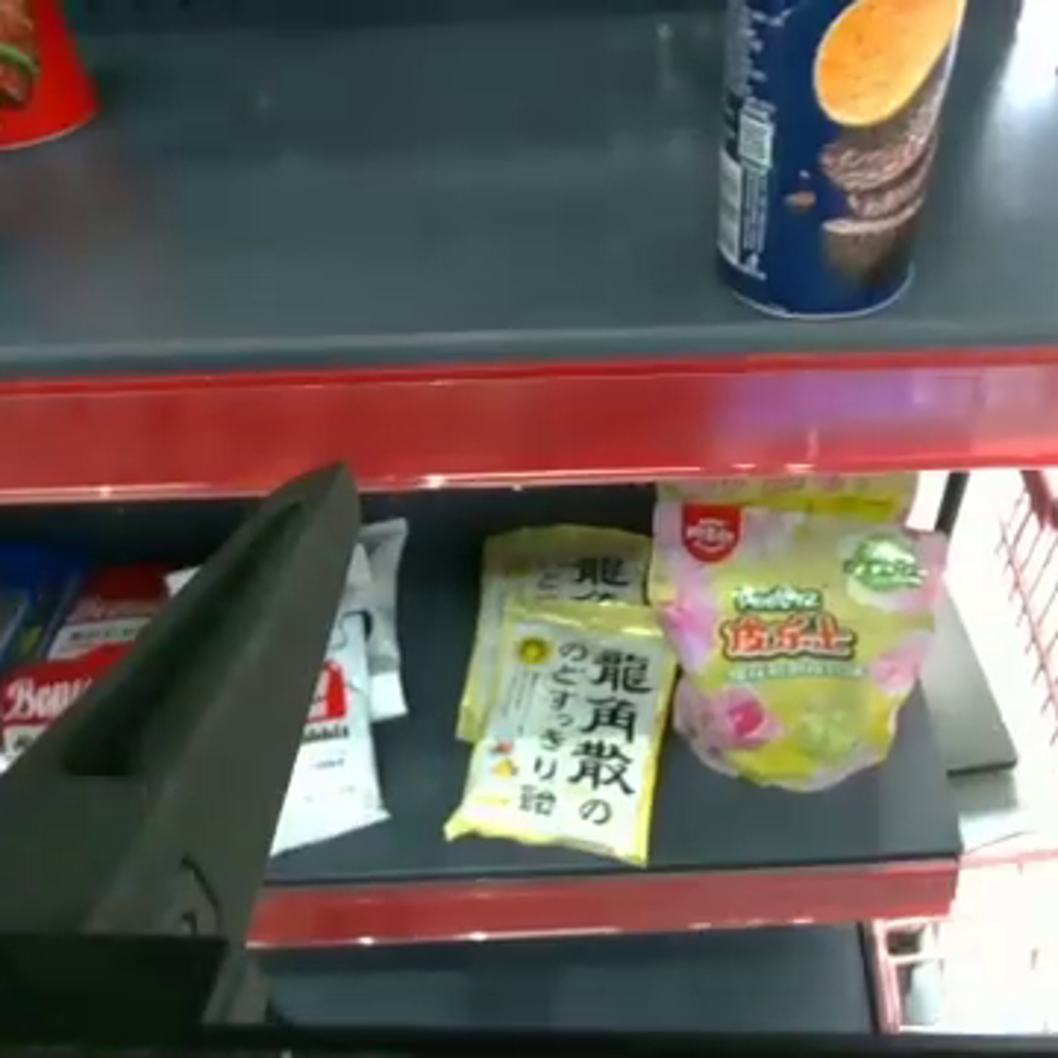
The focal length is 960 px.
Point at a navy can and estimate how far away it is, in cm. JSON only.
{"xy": [839, 63], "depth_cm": 24.7}
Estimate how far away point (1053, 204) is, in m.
0.357
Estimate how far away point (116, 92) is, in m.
0.461
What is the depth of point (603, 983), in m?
0.946
